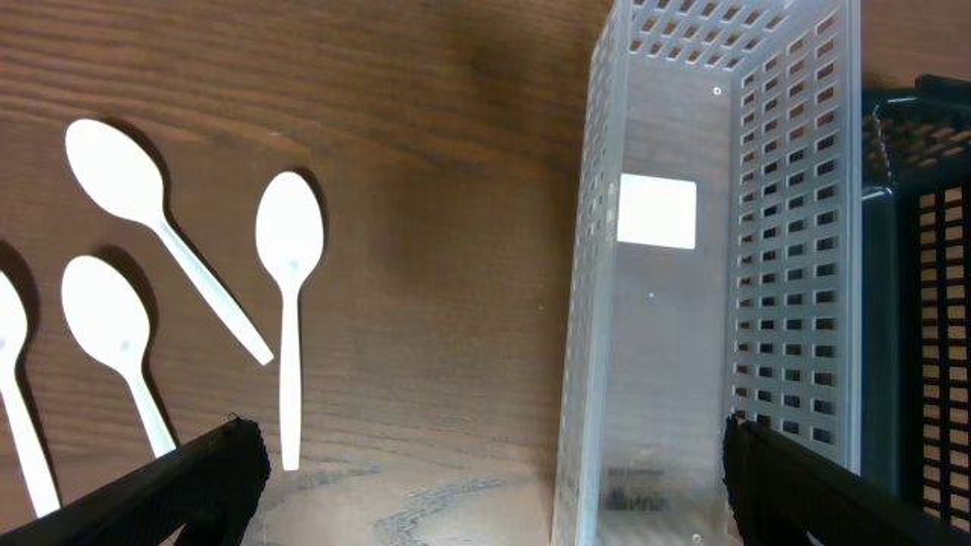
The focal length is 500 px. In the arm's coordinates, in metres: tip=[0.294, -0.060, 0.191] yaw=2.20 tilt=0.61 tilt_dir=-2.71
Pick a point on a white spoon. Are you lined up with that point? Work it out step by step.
White spoon: pixel (106, 313)
Spot straight below the gripper: (439, 377)
Gap right in the image ≈ -0.186 m
Gap up in the image ≈ 0.033 m
Image right, in the arm's axes = (cos(yaw), sin(yaw)) = (cos(2.20), sin(2.20)) = (-0.589, 0.808)
Image up, in the arm's axes = (-sin(yaw), cos(yaw)) = (-0.808, -0.589)
Move = gap right × image right + gap up × image up = -0.186 × (-0.589, 0.808) + 0.033 × (-0.808, -0.589) = (0.083, -0.170) m
New position = tip + move = (0.294, -0.060) + (0.083, -0.170) = (0.377, -0.230) m
Distance to move = √(0.083² + (-0.170)²) = 0.189 m
Lined up (within 0.02 m)? 0.189 ≥ 0.02, so no
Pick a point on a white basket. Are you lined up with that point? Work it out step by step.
White basket: pixel (713, 335)
Spot straight below the gripper: (439, 377)
Gap right in the image ≈ 0.175 m
Gap up in the image ≈ 0.026 m
Image right, in the arm's axes = (cos(yaw), sin(yaw)) = (cos(2.20), sin(2.20)) = (-0.589, 0.808)
Image up, in the arm's axes = (-sin(yaw), cos(yaw)) = (-0.808, -0.589)
Move = gap right × image right + gap up × image up = 0.175 × (-0.589, 0.808) + 0.026 × (-0.808, -0.589) = (-0.124, 0.126) m
New position = tip + move = (0.294, -0.060) + (-0.124, 0.126) = (0.170, 0.066) m
Distance to move = √((-0.124)² + 0.126²) = 0.177 m
Lined up (within 0.02 m)? 0.177 ≥ 0.02, so no
